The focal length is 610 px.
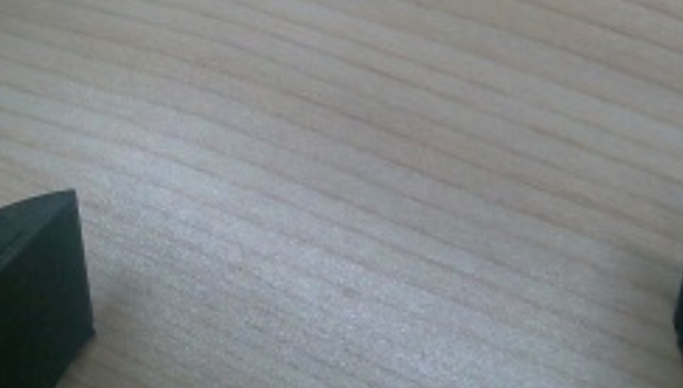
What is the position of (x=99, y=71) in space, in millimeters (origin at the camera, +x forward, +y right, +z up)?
(117, -47, 24)

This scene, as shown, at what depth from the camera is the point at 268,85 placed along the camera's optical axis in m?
0.116

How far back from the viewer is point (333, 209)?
10.6 centimetres

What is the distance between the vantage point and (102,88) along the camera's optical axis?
115mm

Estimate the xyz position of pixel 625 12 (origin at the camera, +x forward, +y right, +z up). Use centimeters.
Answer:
(12.5, 5.8, 3.7)

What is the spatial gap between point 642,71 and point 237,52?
0.260ft

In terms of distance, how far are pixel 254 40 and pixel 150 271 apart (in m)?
0.050

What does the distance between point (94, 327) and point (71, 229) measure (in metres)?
0.026

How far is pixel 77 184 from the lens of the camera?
107 millimetres

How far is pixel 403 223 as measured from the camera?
10.5cm

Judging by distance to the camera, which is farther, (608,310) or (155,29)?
(155,29)

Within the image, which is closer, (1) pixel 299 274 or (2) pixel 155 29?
(1) pixel 299 274

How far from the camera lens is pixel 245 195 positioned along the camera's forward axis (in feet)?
0.350

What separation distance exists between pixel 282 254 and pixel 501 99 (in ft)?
0.166

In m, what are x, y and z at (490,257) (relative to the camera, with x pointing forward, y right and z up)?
(0.103, 0.025, -0.010)

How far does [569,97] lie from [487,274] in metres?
0.040

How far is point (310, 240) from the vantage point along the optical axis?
10.4cm

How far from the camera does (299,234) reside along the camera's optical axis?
10.4 centimetres

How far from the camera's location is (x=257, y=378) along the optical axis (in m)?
0.094

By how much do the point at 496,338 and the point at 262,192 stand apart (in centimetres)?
4.6
